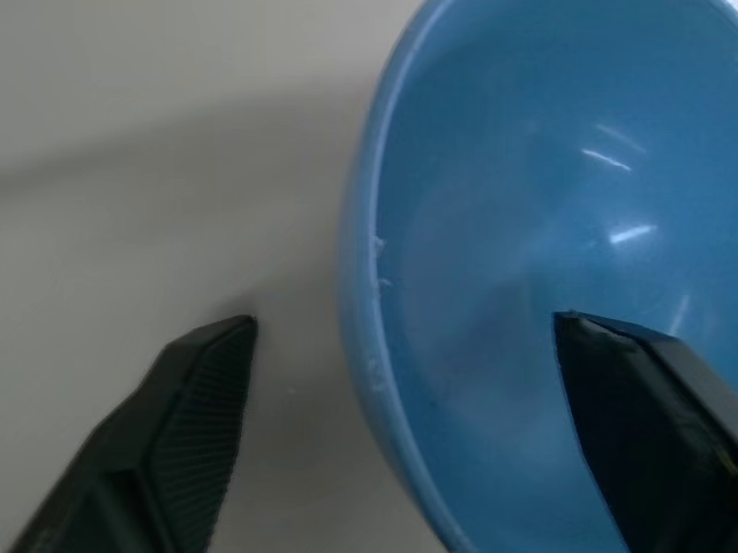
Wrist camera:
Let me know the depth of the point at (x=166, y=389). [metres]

0.067 metres

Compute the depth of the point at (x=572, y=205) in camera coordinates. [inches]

4.8 inches

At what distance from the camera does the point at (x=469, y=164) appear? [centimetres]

11.2 centimetres

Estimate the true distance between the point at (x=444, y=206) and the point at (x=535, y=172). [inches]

1.1 inches

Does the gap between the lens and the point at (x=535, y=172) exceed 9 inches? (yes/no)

No

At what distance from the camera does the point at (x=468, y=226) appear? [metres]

0.113 metres

